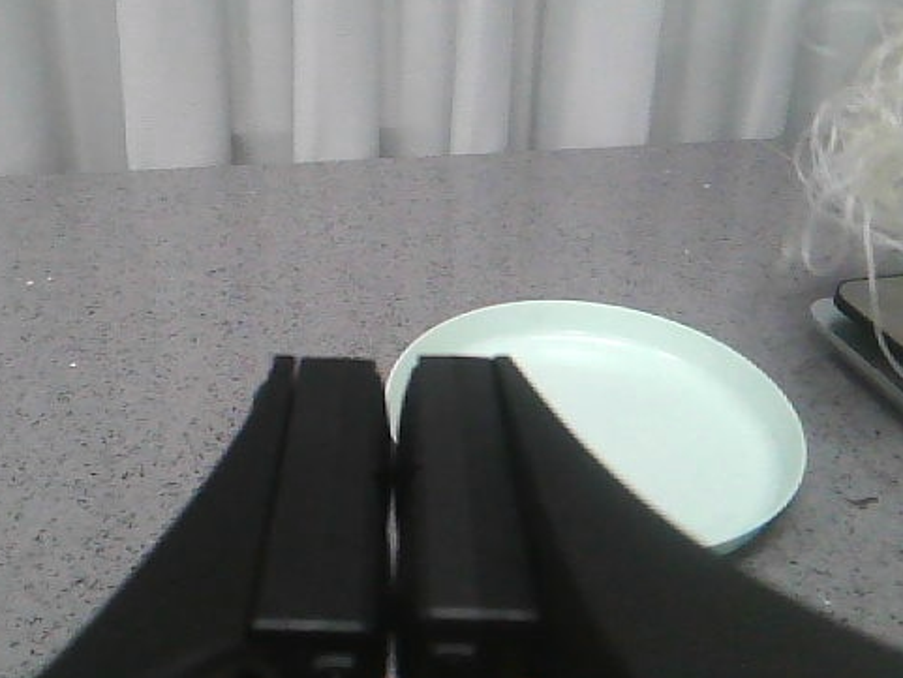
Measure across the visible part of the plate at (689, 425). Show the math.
Physical span ≈ 19.0 cm
Opposite edges: (419, 336), (802, 475)
Span in the image = √((802 − 419)² + (475 − 336)²) = 407 px
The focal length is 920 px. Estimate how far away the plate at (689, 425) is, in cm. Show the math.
Distance from the camera = focal length × physical span ÷ span in the image = 920 × 19.0 ÷ 407 = 42.9 cm
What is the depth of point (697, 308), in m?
0.561
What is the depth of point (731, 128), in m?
0.831
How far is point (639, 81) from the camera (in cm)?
78.7
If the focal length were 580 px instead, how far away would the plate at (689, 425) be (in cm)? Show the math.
Distance from the camera = focal length × physical span ÷ span in the image = 580 × 19.0 ÷ 407 = 27.1 cm
